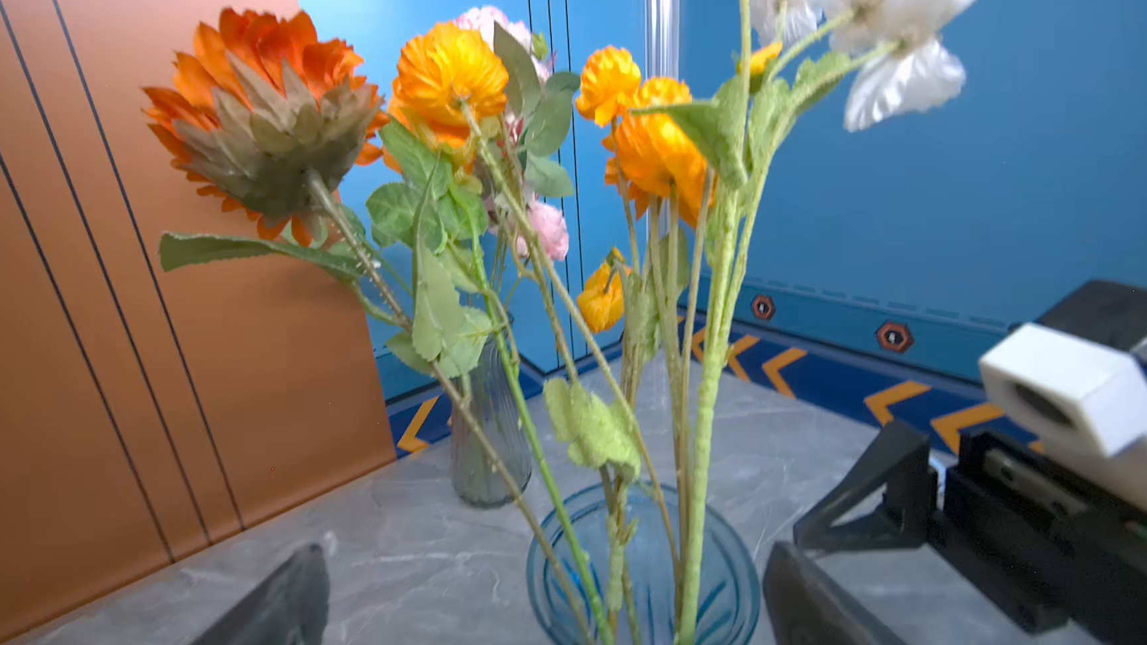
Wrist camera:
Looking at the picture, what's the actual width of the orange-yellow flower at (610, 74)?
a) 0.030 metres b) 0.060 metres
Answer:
a
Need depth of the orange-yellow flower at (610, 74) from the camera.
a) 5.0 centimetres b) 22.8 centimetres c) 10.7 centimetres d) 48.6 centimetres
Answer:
b
